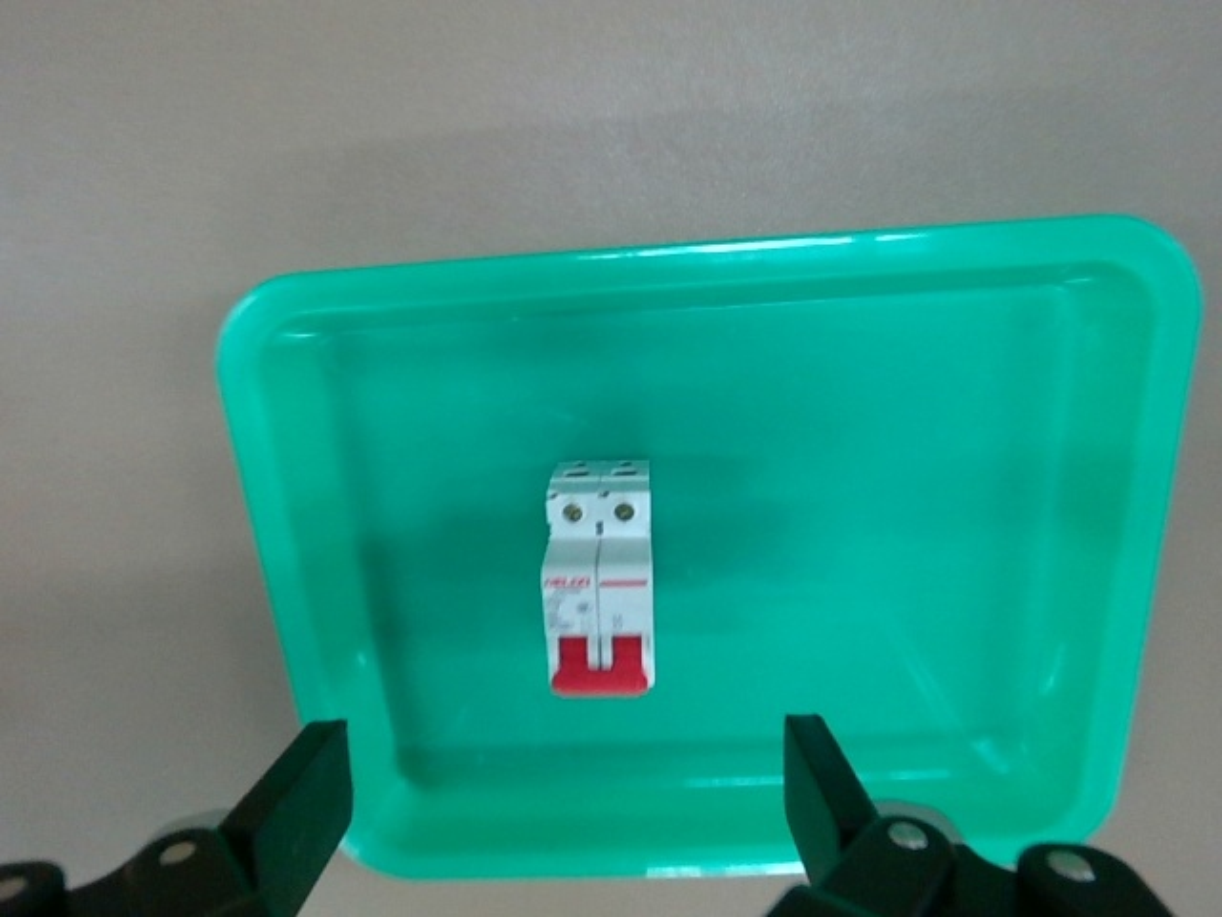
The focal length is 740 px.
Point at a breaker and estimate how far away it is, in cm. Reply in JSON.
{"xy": [600, 545], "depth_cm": 24.7}
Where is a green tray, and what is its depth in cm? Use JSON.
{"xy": [905, 430], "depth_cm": 27.8}
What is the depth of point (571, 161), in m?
0.255
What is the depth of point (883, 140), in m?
0.248
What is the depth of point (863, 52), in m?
0.240
